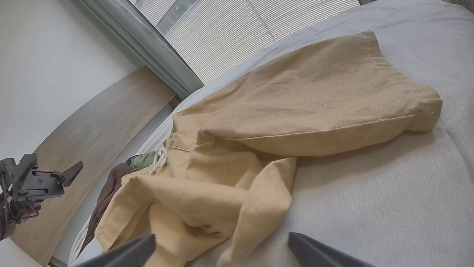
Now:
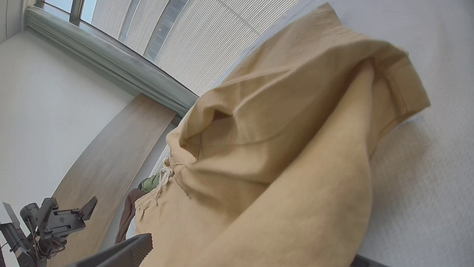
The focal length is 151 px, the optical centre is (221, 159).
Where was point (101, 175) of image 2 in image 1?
[86, 142]
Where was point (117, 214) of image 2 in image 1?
[96, 186]
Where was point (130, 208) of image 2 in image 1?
[113, 183]
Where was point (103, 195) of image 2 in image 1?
[85, 163]
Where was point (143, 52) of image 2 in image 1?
[155, 26]
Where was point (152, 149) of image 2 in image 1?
[144, 126]
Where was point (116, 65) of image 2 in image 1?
[127, 31]
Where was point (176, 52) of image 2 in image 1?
[192, 33]
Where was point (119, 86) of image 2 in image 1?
[124, 54]
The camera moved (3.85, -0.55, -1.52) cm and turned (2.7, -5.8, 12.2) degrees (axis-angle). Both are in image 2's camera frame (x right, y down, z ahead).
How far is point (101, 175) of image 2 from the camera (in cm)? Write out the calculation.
Match in image 1: (86, 142)
Lens distortion: too large to triangulate
Depth by eye ≈ 79.4 cm
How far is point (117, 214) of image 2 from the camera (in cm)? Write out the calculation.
Match in image 1: (96, 186)
Lens distortion: too large to triangulate
Depth by eye ≈ 76.9 cm
